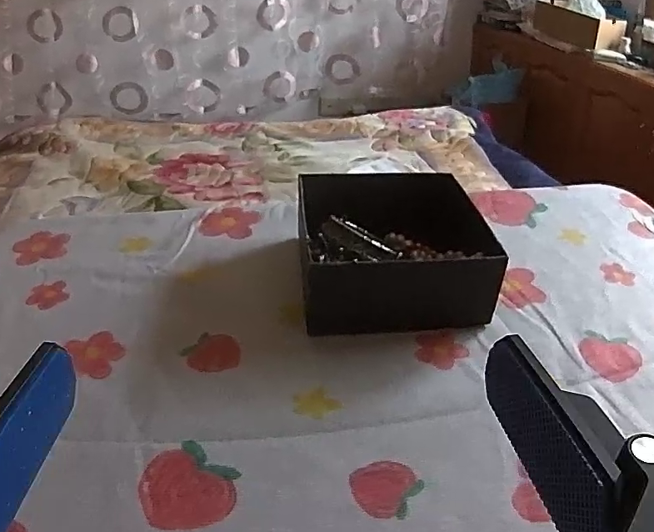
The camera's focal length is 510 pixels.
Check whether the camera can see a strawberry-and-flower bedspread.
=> Yes.
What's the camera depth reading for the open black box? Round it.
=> 31 centimeters.
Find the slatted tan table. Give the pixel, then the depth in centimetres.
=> No slatted tan table in view, so I can't say.
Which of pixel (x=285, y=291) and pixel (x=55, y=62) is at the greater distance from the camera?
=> Pixel (x=55, y=62).
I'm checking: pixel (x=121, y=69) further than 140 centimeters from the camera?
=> Yes.
